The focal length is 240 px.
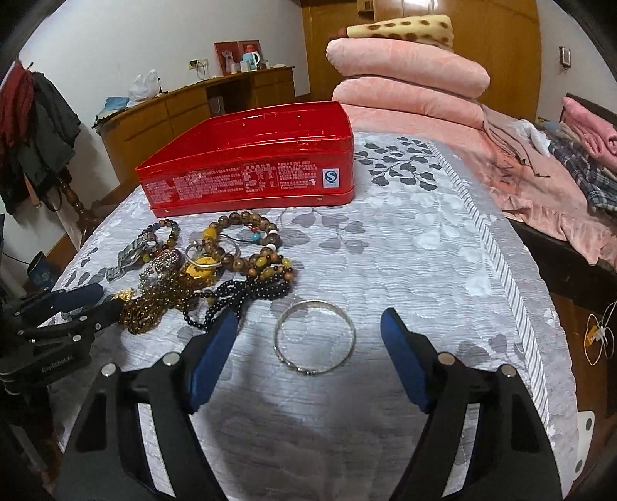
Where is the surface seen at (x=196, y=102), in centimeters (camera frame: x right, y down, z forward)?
(-84.8, -112.5, 136.4)

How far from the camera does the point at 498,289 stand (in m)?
0.139

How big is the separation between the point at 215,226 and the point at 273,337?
123 millimetres

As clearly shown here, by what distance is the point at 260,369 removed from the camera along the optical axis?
0.122 meters

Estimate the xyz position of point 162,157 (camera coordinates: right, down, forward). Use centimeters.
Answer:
(-19.8, -12.9, 25.6)

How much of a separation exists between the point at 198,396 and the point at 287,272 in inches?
4.07

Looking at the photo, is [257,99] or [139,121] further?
[257,99]

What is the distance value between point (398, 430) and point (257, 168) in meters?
0.224

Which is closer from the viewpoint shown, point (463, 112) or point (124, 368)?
point (124, 368)

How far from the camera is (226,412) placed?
10.3 centimetres

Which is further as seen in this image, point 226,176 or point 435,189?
point 435,189

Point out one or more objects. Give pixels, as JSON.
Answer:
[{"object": "silver bangle", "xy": [314, 337]}]

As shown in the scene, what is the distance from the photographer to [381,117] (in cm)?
69.9

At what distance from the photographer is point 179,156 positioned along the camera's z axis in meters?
0.294

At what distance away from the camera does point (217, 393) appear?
0.111 meters

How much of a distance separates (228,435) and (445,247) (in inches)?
8.05

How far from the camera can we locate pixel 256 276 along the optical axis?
15.9cm

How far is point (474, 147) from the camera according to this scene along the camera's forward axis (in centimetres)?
54.7
